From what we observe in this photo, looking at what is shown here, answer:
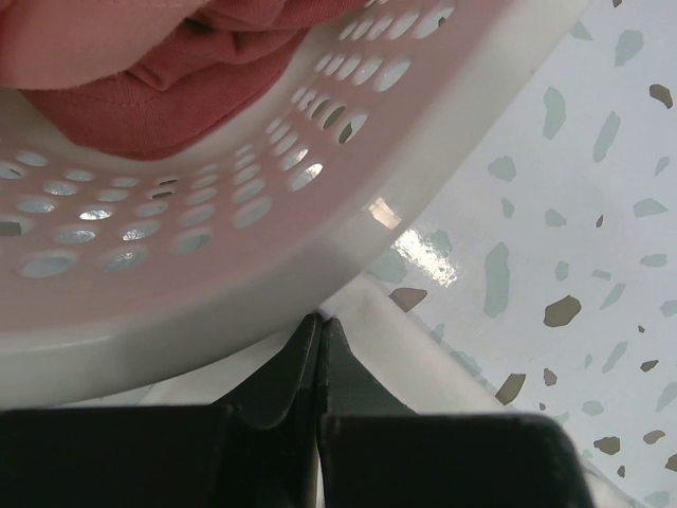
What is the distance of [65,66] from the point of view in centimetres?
8.4

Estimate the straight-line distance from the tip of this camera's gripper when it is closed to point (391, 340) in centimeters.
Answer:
3.3

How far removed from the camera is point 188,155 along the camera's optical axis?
0.121 meters

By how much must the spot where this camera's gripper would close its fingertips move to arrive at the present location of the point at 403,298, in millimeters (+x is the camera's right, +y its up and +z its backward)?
(31, 8, -13)

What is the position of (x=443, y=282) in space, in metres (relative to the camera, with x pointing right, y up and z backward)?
(0.039, -0.010, -0.164)

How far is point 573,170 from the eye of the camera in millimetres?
163

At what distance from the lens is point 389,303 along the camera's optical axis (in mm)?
161

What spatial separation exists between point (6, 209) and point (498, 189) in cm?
14.9

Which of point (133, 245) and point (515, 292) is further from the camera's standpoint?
point (515, 292)

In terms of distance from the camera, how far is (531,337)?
0.181 meters

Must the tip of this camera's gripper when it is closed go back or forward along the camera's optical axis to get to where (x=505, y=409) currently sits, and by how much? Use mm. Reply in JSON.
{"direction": "forward", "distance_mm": 41}

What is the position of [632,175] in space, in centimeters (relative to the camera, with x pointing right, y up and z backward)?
(12.0, 3.4, -17.0)

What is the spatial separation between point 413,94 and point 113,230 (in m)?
0.063

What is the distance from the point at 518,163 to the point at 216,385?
0.467 ft

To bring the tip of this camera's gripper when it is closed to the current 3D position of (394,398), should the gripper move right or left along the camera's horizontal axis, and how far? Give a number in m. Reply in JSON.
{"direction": "right", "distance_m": 0.017}

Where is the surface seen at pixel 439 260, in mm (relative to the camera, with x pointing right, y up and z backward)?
(37, -1, -161)

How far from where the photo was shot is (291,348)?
108mm

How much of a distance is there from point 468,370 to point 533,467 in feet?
0.513

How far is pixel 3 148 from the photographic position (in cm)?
10.1

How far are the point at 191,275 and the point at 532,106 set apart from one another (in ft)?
0.468

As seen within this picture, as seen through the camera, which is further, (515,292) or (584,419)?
(584,419)

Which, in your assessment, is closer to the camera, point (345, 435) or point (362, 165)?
point (345, 435)

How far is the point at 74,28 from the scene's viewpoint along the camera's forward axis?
0.077m

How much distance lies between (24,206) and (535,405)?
0.207m

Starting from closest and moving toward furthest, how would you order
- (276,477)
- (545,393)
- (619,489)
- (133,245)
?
(276,477) < (133,245) < (545,393) < (619,489)

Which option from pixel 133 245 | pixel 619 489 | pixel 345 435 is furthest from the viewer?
pixel 619 489

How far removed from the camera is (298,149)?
87mm
